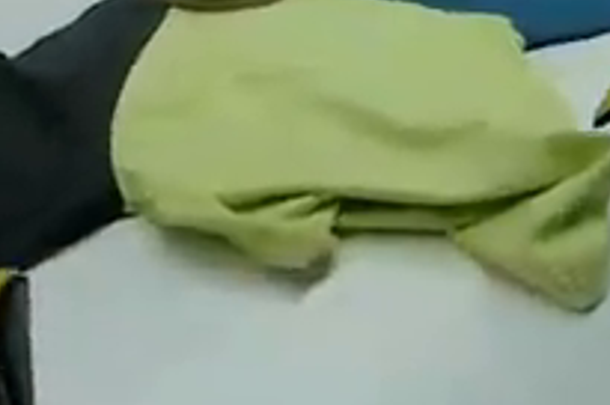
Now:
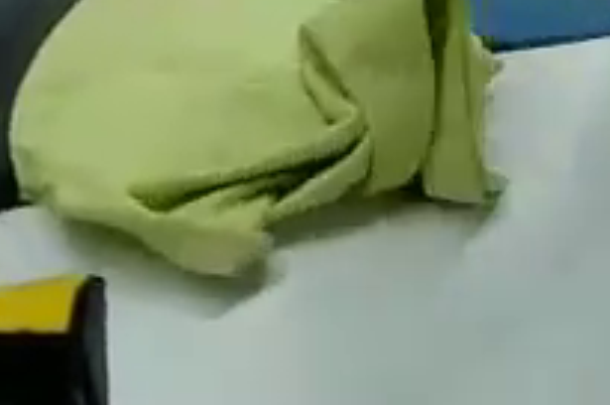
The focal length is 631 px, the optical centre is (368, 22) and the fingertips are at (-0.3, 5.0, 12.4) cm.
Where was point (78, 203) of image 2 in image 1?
[177, 213]
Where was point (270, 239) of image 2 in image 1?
[345, 234]
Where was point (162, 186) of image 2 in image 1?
[247, 191]
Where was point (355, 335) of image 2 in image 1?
[423, 315]
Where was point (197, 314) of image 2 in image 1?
[284, 301]
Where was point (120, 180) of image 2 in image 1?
[210, 189]
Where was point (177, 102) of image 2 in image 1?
[257, 116]
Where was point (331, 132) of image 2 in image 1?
[399, 135]
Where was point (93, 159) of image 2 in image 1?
[187, 172]
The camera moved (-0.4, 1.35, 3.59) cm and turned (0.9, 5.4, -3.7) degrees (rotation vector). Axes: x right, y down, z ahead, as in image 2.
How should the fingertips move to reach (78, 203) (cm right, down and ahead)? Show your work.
Same point in image 1: (177, 213)
Lens distortion: too large to triangulate
Depth ≈ 20.1 cm
Right of the camera ≈ -10.3 cm
Down from the camera ≈ 6.5 cm
From the fingertips = (right, down, depth) - fingertips = (-10.3, 6.5, 20.1) - (-0.3, 5.0, 12.4) = (-10.0, 1.5, 7.7) cm
Between the fingers? no
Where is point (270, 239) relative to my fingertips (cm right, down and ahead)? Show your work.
Same point in image 1: (345, 234)
Lens distortion: small
With the camera's turn undone = (345, 234) rotated by (-0.9, -5.4, 3.7) degrees = (271, 243)
Disparity in y = 243 - 239 = 4 px, too small to triangulate
Depth ≈ 21.9 cm
Right of the camera ≈ -3.6 cm
Down from the camera ≈ 7.9 cm
From the fingertips = (right, down, depth) - fingertips = (-3.6, 7.9, 21.9) - (-0.3, 5.0, 12.4) = (-3.3, 2.9, 9.5) cm
Between the fingers? no
